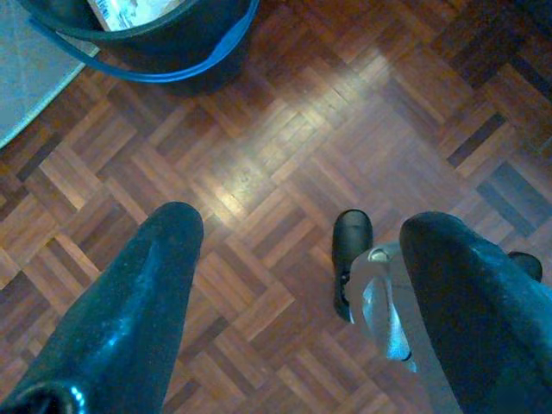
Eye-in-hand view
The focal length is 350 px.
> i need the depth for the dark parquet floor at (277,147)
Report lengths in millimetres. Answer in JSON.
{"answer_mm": 653}
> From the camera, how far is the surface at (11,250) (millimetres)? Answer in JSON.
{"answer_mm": 702}
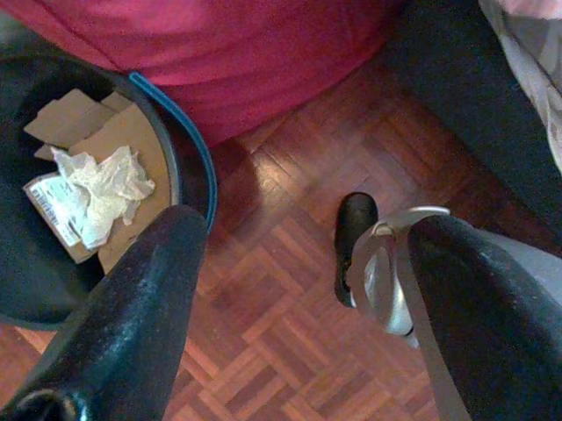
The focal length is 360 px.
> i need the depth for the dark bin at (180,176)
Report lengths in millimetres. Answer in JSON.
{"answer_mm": 358}
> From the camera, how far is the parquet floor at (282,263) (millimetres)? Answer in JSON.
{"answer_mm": 644}
